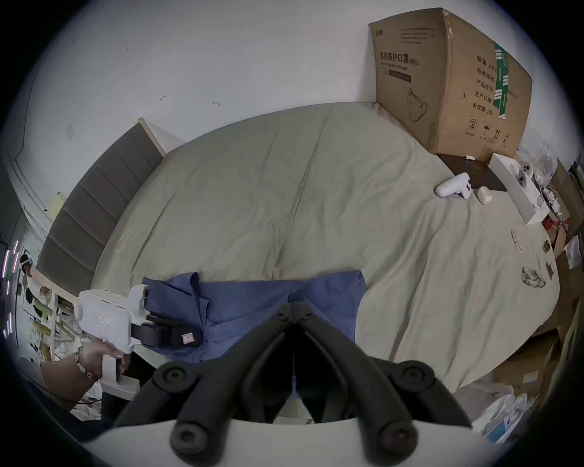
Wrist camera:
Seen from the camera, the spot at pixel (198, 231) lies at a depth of 0.397 meters.
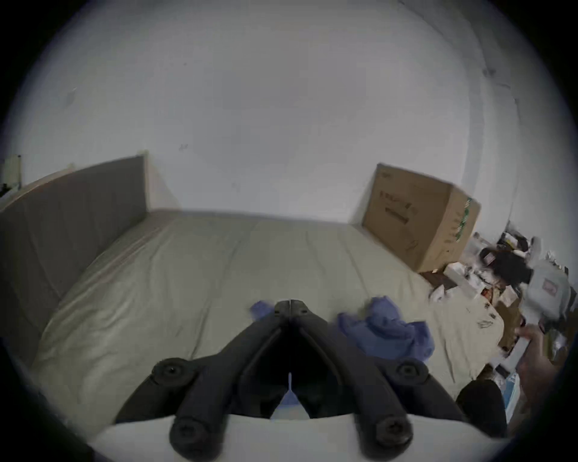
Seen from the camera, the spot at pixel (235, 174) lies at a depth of 0.927 meters.
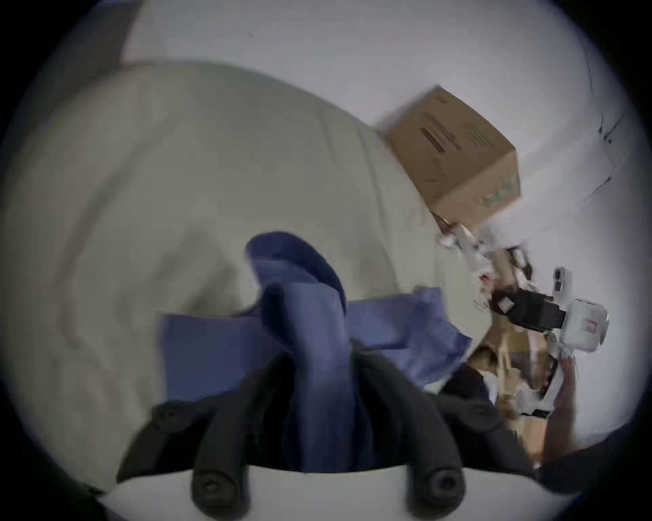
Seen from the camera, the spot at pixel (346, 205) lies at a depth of 0.370 meters.
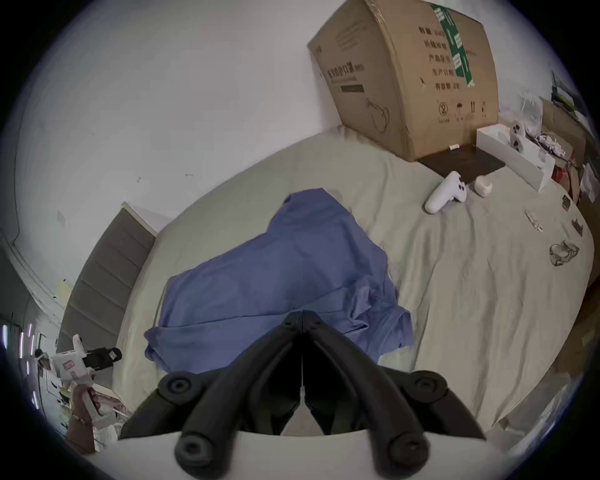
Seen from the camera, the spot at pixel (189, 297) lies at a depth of 0.421 meters.
